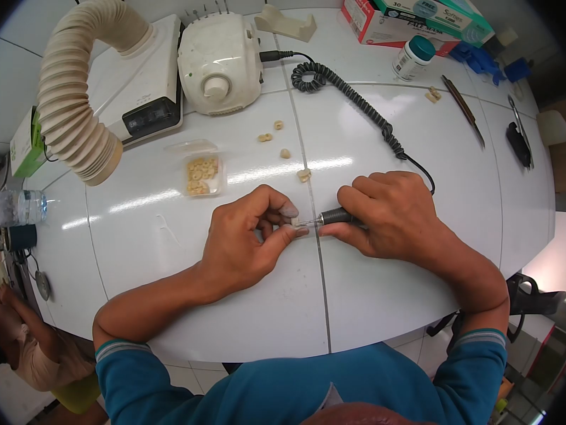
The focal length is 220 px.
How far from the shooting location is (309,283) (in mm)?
280

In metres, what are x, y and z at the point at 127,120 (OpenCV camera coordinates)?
(-0.205, -0.126, 0.215)

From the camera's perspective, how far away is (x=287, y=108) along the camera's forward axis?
0.272 m

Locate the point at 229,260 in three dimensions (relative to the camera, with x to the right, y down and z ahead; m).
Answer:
(-0.053, 0.047, 0.208)

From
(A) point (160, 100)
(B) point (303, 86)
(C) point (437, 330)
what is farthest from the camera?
(C) point (437, 330)

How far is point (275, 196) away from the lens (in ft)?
0.735

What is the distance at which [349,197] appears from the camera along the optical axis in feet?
0.761

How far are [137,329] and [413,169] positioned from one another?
0.464m

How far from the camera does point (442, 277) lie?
216 millimetres

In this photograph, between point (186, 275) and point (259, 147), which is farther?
point (259, 147)

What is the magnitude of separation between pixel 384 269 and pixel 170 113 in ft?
1.157

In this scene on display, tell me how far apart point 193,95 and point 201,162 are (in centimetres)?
9.3

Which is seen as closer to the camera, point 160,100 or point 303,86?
point 160,100

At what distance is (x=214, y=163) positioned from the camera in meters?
0.274

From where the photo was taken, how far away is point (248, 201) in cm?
21.2

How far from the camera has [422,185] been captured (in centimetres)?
21.1

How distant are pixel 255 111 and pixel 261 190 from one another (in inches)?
5.06

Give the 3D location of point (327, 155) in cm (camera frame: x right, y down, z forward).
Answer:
(5.8, -7.4, 27.3)

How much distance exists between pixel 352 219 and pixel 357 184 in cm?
4.1

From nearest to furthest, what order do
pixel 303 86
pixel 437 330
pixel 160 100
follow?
pixel 160 100 → pixel 303 86 → pixel 437 330

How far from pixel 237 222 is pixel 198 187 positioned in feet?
0.357

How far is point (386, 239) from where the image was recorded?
211 millimetres
